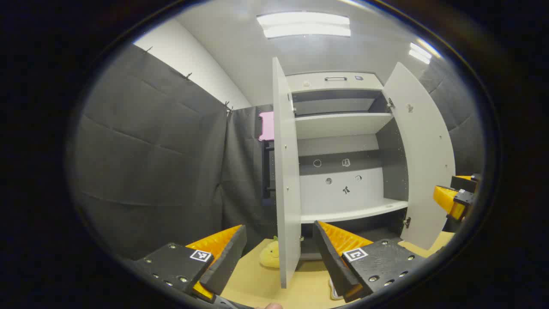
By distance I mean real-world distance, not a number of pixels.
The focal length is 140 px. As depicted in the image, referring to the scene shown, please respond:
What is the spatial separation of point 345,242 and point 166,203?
35.16 inches

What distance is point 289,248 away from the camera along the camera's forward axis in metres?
0.23

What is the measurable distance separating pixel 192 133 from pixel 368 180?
121.5 centimetres

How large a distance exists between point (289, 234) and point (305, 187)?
49.0 cm

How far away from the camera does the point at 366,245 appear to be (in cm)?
7.0

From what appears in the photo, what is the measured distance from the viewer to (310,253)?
1.274 feet

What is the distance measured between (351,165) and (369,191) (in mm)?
204

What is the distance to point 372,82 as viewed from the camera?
0.47 metres

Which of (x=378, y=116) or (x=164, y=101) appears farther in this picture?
(x=164, y=101)

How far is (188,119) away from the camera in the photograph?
2.844 ft

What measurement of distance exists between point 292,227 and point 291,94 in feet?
2.11

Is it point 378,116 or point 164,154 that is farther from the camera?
point 164,154

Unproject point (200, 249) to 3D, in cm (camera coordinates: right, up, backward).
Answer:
(-6.3, -9.1, -7.9)

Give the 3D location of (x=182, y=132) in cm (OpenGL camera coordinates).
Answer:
(-65.3, 19.1, -80.1)

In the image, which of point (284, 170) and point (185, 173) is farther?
point (185, 173)

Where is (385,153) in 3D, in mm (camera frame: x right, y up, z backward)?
(599, 19, -562)

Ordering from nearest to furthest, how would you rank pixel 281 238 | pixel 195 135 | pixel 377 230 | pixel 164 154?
1. pixel 281 238
2. pixel 377 230
3. pixel 164 154
4. pixel 195 135

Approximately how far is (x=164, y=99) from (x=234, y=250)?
1.10 meters

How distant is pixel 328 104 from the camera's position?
0.69 meters

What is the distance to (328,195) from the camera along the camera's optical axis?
665 mm

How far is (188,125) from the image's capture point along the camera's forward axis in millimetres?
868

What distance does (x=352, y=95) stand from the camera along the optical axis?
1.866ft

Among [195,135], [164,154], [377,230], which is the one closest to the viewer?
[377,230]
